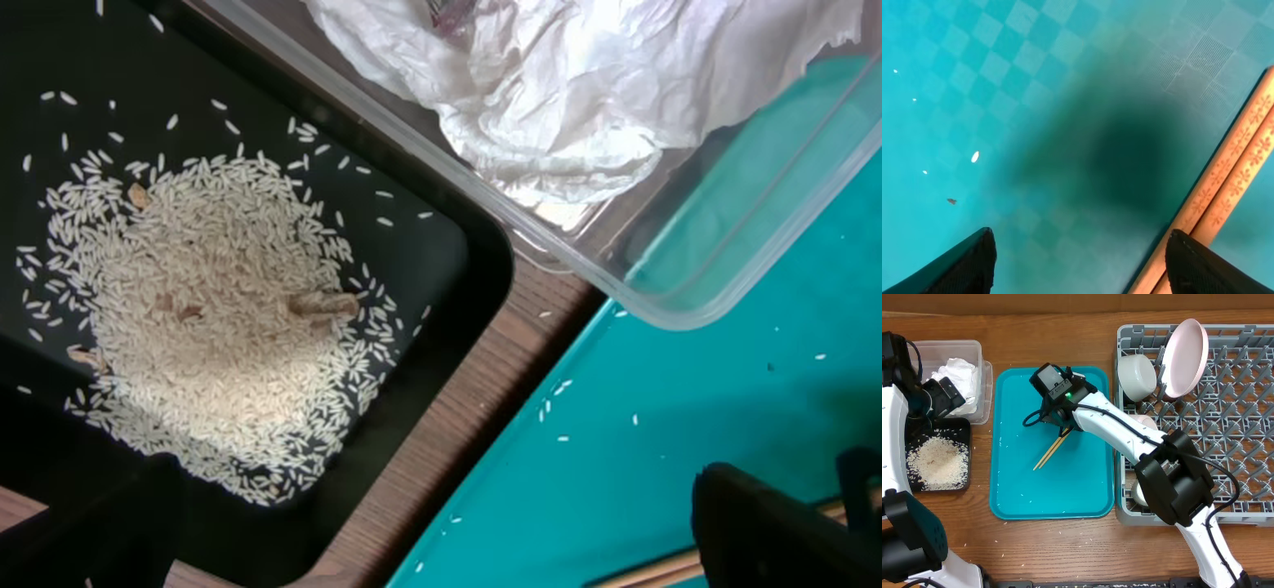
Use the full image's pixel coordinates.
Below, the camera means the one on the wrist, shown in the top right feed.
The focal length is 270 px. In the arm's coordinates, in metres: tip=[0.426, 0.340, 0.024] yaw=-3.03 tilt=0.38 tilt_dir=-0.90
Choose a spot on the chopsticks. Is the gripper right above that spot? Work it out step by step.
Chopsticks: at (1245, 171)
Going straight down, the gripper lands at: (1090, 218)
Offset right in the image ≈ 0.060 m
Offset up in the image ≈ 0.024 m
Image right, in the arm's axes = (cos(yaw), sin(yaw)) = (cos(-3.03), sin(-3.03)) = (-0.994, -0.111)
Image up, in the arm's axes = (-sin(yaw), cos(yaw)) = (0.111, -0.994)
Move = offset right × image right + offset up × image up = 0.060 × (-0.994, -0.111) + 0.024 × (0.111, -0.994) = (-0.057, -0.031) m
New position = tip + move = (0.426, 0.340) + (-0.057, -0.031) = (0.369, 0.309) m
Length of the move = √((-0.057)² + (-0.031)²) = 0.065 m
Lined up (within 0.02 m)? 0.065 ≥ 0.02, so no
